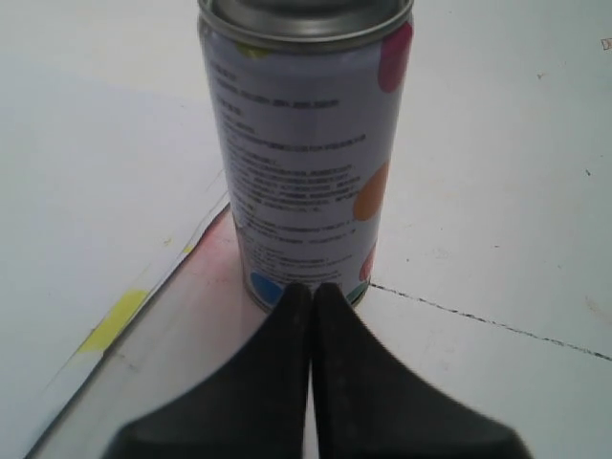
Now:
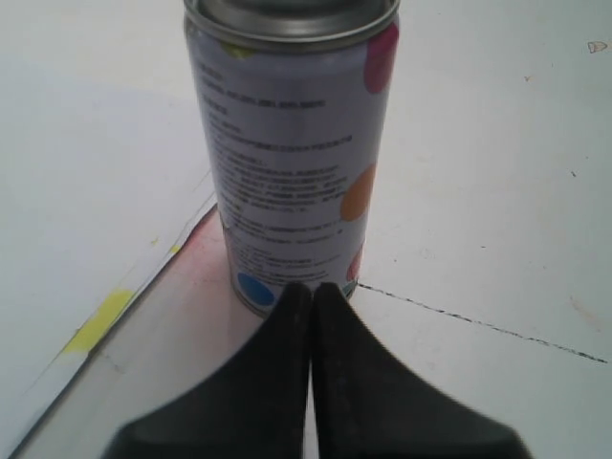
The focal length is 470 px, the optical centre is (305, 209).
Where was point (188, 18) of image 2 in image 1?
[203, 19]
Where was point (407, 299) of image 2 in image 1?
[420, 299]
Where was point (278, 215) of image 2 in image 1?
[291, 215]
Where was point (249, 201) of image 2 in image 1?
[262, 201]
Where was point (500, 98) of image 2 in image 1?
[513, 96]
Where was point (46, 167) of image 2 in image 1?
[60, 169]
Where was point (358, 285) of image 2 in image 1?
[370, 285]
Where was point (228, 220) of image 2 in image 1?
[240, 220]
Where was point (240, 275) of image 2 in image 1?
[253, 275]
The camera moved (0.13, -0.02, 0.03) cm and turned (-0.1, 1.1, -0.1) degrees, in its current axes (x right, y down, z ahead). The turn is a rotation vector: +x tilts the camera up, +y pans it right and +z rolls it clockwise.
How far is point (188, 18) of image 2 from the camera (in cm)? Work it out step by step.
Match in image 1: (203, 19)
Lens distortion: small
Corrected for the turn = (203, 19) rotated by (0.1, -1.1, 0.1) degrees = (194, 17)
Parallax in x = 194 - 188 = 6 px, too small to triangulate
Depth by eye ≈ 12.6 cm
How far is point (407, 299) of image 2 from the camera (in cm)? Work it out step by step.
Match in image 1: (420, 299)
Lens distortion: small
Corrected for the turn = (420, 299) rotated by (0.1, -1.1, 0.1) degrees = (410, 298)
Parallax in x = 410 - 407 = 3 px, too small to triangulate
Depth by eye ≈ 21.8 cm
